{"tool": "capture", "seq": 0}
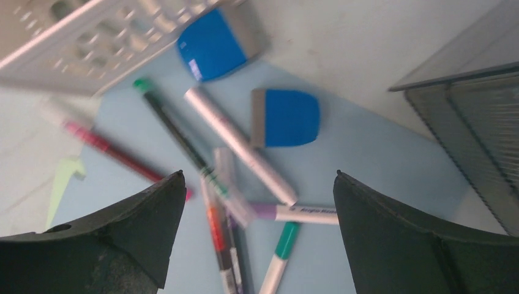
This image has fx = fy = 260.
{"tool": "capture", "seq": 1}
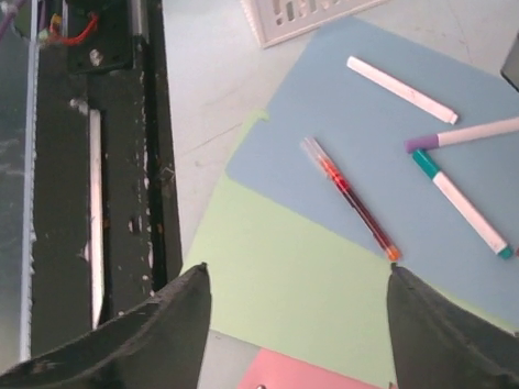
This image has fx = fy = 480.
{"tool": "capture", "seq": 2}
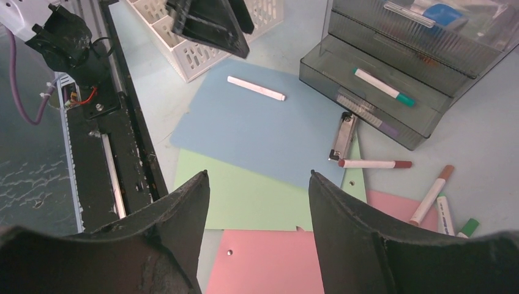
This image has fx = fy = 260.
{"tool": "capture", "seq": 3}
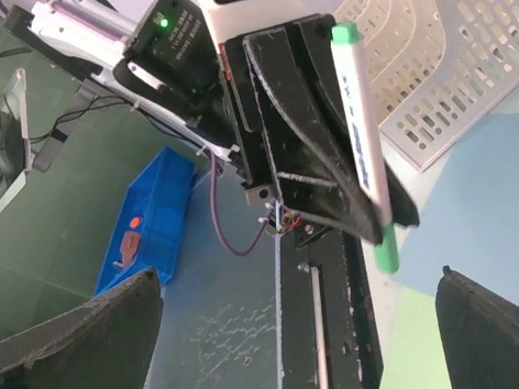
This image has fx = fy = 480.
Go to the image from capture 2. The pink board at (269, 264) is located 277 mm from the end effector's fingertips.
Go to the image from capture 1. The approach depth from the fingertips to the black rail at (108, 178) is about 249 mm.
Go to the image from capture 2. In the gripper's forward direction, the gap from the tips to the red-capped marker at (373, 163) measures 158 mm.
